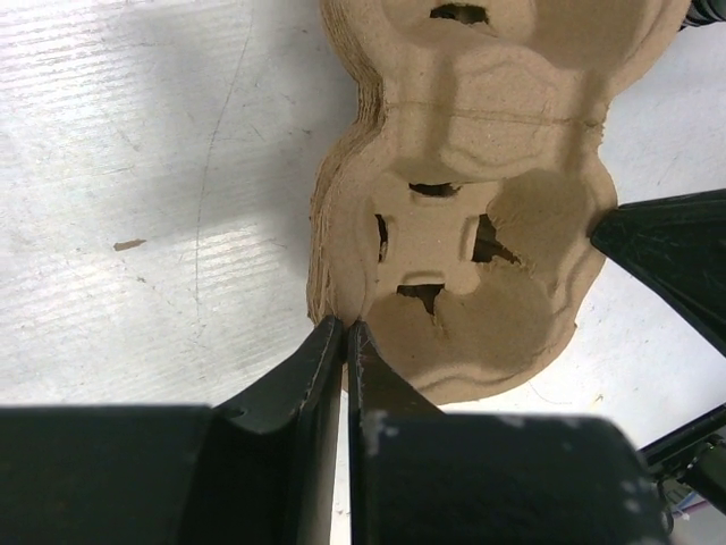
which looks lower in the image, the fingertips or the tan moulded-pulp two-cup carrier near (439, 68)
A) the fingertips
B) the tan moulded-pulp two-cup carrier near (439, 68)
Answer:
A
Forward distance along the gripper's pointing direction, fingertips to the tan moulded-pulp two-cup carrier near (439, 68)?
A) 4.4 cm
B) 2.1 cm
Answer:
A
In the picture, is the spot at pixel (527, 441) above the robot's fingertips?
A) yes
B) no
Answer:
B
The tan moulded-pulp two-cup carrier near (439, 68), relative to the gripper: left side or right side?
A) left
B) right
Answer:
B
